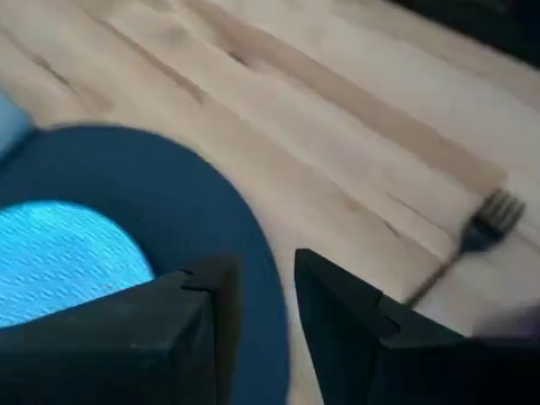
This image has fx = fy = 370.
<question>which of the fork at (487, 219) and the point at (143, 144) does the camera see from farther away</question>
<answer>point at (143, 144)</answer>
